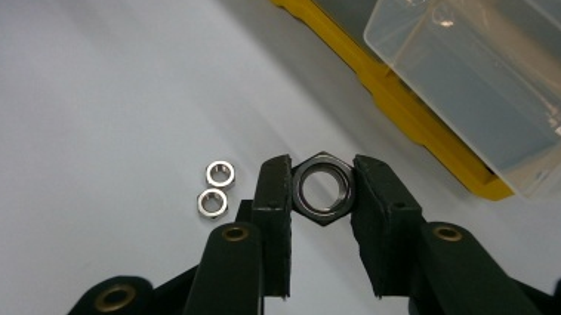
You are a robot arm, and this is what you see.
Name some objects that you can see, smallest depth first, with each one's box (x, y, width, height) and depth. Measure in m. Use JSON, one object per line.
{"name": "small silver nut", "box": [197, 188, 31, 31], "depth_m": 0.229}
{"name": "small silver nut", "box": [206, 161, 29, 30], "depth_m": 0.240}

